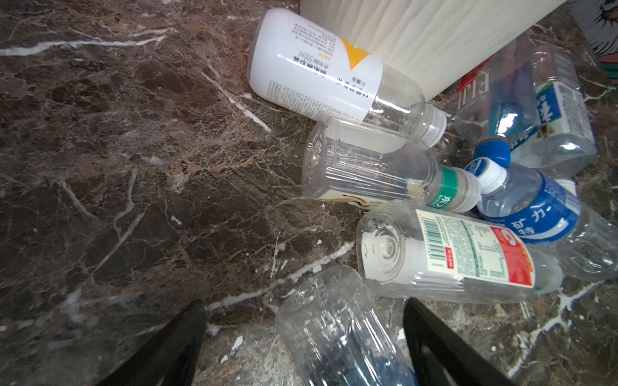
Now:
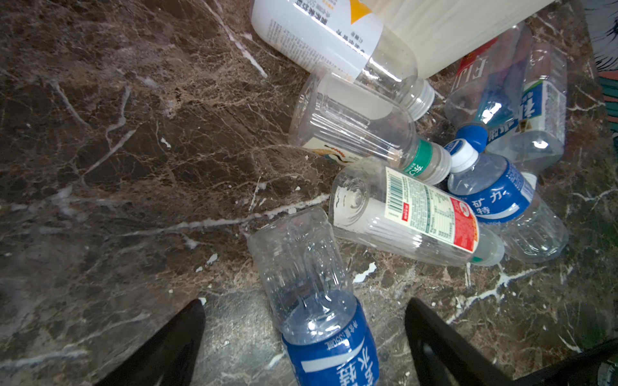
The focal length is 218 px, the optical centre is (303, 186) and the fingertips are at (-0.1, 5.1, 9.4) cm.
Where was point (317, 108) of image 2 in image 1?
[329, 157]
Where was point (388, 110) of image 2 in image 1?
[401, 144]
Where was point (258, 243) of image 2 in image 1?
[286, 319]
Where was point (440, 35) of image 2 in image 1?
[442, 60]
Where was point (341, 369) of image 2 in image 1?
out of view
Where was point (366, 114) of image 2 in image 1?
[377, 150]
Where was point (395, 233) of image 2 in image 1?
[442, 284]
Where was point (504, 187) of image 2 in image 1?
[546, 202]
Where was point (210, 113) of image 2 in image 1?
[219, 179]
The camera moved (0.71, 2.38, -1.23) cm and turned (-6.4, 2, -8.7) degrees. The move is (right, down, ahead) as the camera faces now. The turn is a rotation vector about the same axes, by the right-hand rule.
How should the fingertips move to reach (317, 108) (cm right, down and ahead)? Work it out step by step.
In image 1: (329, 157)
Lens distortion: small, but non-square pixels can throw off triangulation
Depth by eye: about 16.3 cm
Right of the camera: about 1.1 cm
Down from the camera: about -5.5 cm
From the fingertips = (right, down, depth) - fingertips = (1.1, -5.5, 16.3) - (-0.1, 5.1, 9.4) = (1.2, -10.6, 6.9) cm
If I closed now, would that point be between the fingertips? no
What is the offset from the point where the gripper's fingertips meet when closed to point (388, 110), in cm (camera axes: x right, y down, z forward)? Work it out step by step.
In image 1: (401, 144)
Lens distortion: small, but non-square pixels can throw off triangulation
Depth by eye: about 18.6 cm
Right of the camera: about 7.4 cm
Down from the camera: about -6.0 cm
From the fingertips = (right, down, depth) - fingertips = (7.4, -6.0, 18.6) - (-0.1, 5.1, 9.4) = (7.5, -11.1, 9.2) cm
If I closed now, would that point be between the fingertips? no
